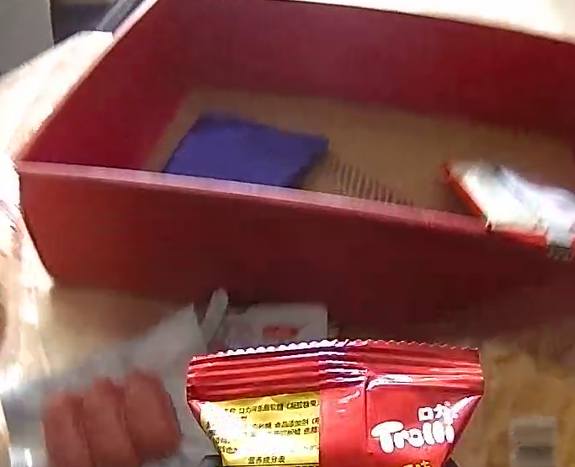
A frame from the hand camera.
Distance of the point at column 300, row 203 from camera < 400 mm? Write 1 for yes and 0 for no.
1
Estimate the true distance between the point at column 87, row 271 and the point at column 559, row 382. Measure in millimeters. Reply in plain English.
As the crow flies, the point at column 87, row 271 to the point at column 559, row 382 is 198 mm.
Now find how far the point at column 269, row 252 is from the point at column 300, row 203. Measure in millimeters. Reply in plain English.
The estimated distance from the point at column 269, row 252 to the point at column 300, row 203 is 28 mm.
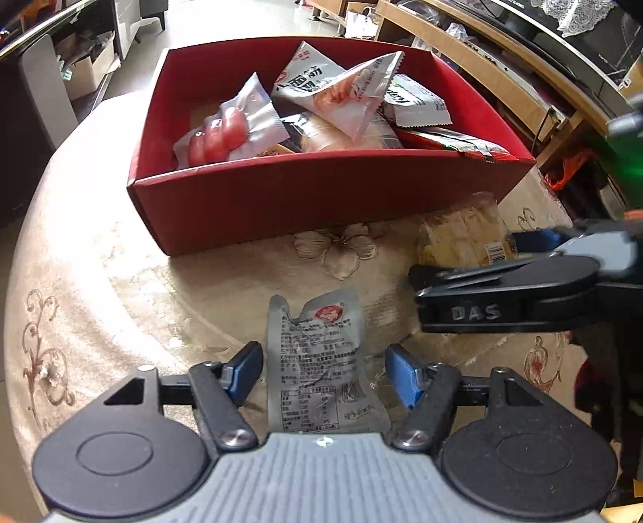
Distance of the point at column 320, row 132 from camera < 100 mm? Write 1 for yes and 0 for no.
0
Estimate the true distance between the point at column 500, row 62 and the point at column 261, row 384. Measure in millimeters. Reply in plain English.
As the crow flies, the point at column 500, row 62 to the point at column 261, row 384 is 711 mm.
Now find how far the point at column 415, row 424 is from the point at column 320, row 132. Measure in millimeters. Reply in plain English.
The estimated distance from the point at column 415, row 424 to the point at column 320, row 132 is 179 mm.
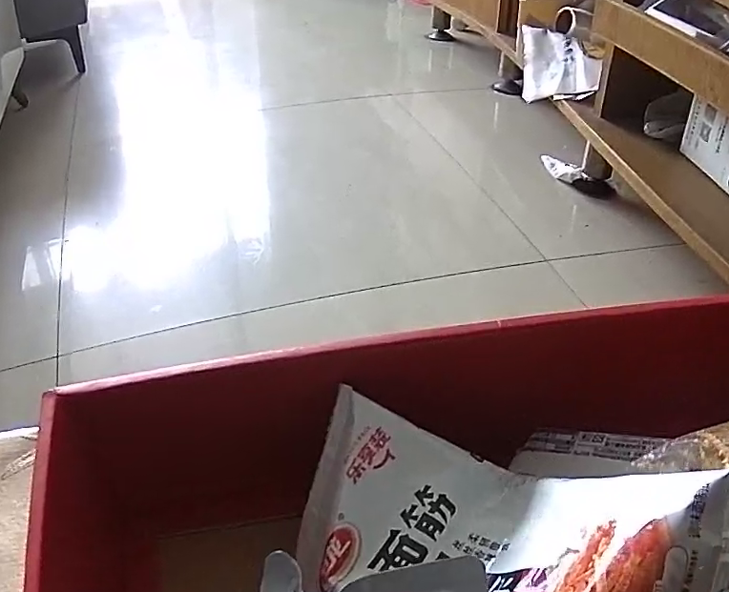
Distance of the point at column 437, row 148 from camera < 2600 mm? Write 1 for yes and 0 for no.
1
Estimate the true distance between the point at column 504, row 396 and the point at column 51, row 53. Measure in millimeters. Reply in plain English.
As the crow flies, the point at column 504, row 396 to the point at column 51, row 53 is 1745 mm.
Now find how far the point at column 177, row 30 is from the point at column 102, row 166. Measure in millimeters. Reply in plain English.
The estimated distance from the point at column 177, row 30 to the point at column 102, row 166 is 808 mm.
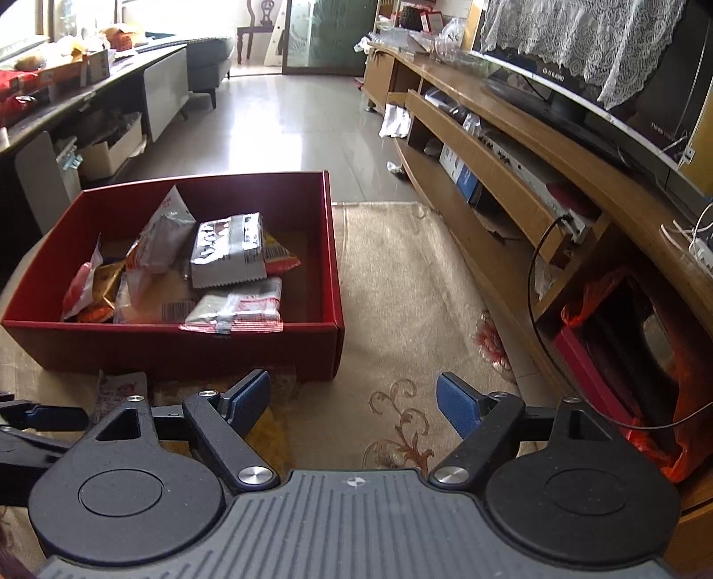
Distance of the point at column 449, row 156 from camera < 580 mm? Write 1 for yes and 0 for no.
0
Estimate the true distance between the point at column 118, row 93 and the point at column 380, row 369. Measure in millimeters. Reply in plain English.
As the crow flies, the point at column 118, row 93 to the point at column 380, row 369 is 1070 mm.
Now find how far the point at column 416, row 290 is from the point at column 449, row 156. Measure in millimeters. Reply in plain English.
The estimated distance from the point at column 416, row 290 to the point at column 449, row 156 is 654 mm.
